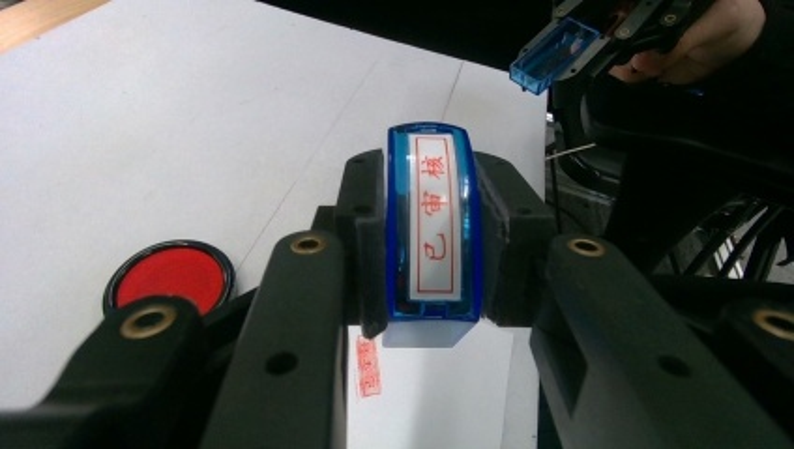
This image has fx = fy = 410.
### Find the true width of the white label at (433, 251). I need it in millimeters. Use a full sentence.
To grasp the white label at (433, 251), the gripper must open about 12 mm.

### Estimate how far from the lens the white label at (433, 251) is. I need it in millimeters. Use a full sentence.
The estimated depth of the white label at (433, 251) from the camera is 97 mm.

